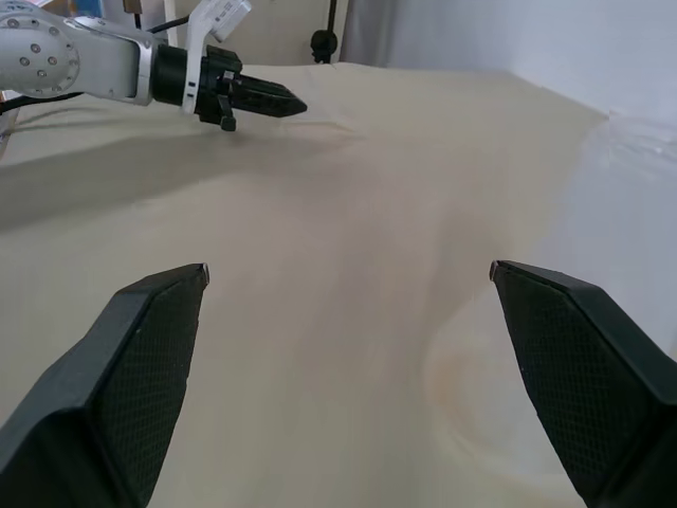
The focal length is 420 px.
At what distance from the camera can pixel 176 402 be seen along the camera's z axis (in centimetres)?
8.0

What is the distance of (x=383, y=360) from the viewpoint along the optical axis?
0.215 meters

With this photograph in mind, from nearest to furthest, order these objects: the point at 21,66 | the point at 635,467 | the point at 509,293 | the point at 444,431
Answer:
1. the point at 635,467
2. the point at 509,293
3. the point at 444,431
4. the point at 21,66

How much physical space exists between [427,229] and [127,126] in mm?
300

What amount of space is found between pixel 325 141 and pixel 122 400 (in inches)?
15.65

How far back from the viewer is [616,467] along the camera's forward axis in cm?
6.2

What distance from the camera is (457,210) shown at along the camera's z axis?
35.3cm

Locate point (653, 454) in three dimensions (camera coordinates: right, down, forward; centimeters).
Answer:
(4.5, 2.8, 5.8)

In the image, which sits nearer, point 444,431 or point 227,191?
point 444,431

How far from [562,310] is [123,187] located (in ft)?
1.058

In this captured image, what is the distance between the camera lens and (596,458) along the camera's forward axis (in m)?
0.066

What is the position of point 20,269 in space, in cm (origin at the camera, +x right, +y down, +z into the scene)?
(-17.6, 0.9, 23.5)

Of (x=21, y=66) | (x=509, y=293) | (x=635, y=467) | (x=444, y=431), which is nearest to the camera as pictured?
(x=635, y=467)

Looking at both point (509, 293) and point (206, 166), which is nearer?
point (509, 293)

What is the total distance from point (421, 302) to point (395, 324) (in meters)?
0.027

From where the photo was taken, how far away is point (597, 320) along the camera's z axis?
0.221 ft

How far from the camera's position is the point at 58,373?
58mm

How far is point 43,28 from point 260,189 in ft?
0.600

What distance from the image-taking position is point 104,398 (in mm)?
57

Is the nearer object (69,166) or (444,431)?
(444,431)

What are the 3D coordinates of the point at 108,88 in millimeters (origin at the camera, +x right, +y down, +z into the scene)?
(-178, -131, 331)

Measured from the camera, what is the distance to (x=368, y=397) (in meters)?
0.197
